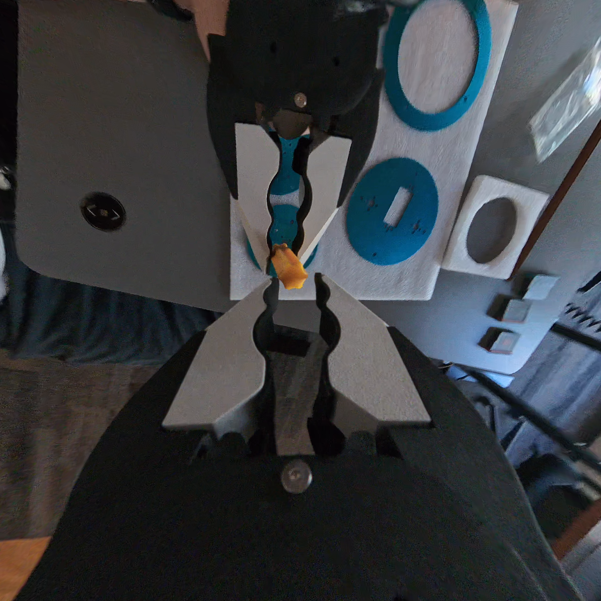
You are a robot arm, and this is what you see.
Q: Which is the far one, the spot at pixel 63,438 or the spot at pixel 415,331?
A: The spot at pixel 63,438, by depth.
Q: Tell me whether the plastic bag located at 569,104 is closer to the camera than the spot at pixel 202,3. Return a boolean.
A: false
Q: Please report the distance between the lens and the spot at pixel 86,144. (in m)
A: 0.216 meters or so.
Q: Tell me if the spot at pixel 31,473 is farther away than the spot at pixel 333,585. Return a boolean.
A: true
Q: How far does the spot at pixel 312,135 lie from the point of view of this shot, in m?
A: About 0.164 meters from the camera.
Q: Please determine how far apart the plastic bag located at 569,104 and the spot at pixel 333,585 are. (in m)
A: Just about 0.483 meters.
